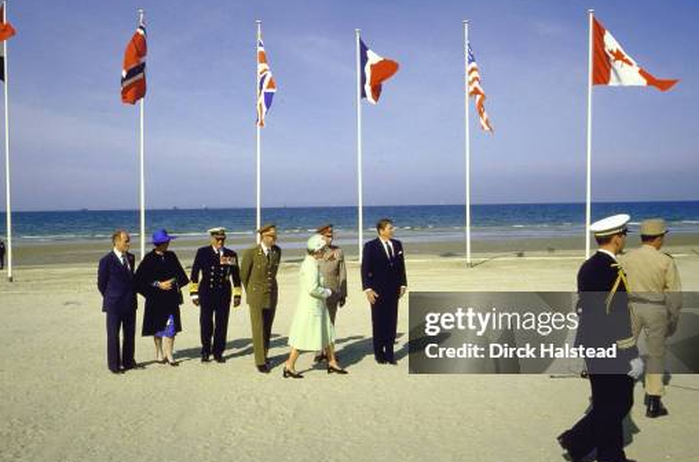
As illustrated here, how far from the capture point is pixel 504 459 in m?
4.63

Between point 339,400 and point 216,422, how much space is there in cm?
144

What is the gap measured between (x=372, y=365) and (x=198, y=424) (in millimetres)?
3060

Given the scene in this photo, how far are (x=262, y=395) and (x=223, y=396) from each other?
1.49 ft

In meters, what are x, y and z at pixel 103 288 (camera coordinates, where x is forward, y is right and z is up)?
(7.44, -3.36, -0.78)

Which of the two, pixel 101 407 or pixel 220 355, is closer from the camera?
pixel 101 407

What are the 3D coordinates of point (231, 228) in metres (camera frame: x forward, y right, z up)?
(74.44, -16.00, 0.25)

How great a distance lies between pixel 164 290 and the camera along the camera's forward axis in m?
7.77

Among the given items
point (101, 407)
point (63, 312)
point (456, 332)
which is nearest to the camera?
point (101, 407)

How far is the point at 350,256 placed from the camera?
27.3 m

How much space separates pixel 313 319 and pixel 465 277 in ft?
39.2

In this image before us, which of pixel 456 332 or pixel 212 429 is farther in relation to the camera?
pixel 456 332

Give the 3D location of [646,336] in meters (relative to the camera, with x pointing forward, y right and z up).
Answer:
(5.35, 2.83, -1.01)

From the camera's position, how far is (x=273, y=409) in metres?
6.02

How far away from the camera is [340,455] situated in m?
4.74

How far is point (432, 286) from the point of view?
15999 millimetres

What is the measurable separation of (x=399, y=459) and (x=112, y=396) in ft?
12.2

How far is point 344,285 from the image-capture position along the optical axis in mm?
8340

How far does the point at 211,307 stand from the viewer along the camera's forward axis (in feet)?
26.2

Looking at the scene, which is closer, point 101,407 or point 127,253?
point 101,407

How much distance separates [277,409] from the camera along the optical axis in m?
6.02

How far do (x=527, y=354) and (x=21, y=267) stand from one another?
23.3m

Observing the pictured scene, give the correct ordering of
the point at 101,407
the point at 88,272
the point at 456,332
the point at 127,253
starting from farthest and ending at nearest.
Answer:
the point at 88,272 → the point at 456,332 → the point at 127,253 → the point at 101,407
